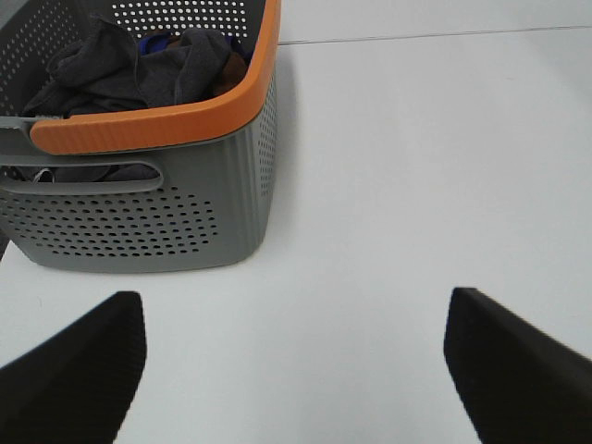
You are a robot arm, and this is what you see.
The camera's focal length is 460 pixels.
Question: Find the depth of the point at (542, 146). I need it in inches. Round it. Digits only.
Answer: 21

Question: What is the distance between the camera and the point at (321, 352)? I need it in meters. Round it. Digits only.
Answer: 0.37

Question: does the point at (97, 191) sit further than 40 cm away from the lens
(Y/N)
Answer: N

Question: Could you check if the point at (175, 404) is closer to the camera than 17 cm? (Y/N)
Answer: N

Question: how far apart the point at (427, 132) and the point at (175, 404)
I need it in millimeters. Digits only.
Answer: 401

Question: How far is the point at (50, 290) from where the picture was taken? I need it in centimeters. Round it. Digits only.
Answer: 42

